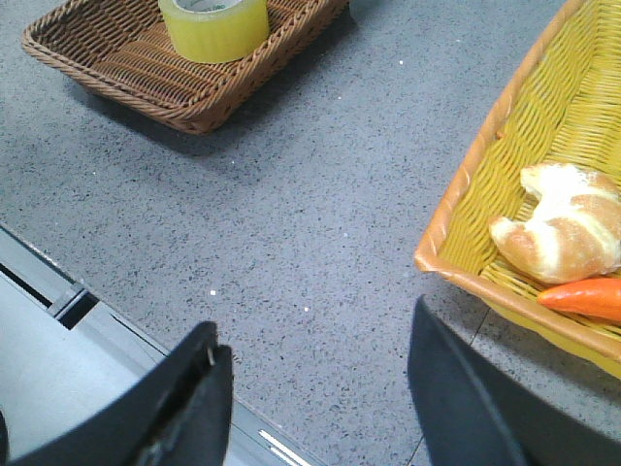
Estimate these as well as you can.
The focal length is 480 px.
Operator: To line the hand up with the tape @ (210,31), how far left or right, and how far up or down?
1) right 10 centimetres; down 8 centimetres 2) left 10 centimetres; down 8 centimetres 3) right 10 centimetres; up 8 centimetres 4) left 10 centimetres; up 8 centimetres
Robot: 4) left 10 centimetres; up 8 centimetres
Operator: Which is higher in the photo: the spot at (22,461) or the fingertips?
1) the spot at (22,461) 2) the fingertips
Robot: 2) the fingertips
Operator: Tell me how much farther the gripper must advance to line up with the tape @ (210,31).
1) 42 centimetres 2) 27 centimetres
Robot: 1) 42 centimetres
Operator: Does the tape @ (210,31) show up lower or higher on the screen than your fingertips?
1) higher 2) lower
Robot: 1) higher
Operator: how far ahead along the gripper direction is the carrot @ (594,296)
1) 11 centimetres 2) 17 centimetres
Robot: 2) 17 centimetres
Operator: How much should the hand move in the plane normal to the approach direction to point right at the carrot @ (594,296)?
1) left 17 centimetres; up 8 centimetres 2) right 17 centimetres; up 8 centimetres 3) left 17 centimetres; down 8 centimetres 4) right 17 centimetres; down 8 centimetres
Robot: 4) right 17 centimetres; down 8 centimetres
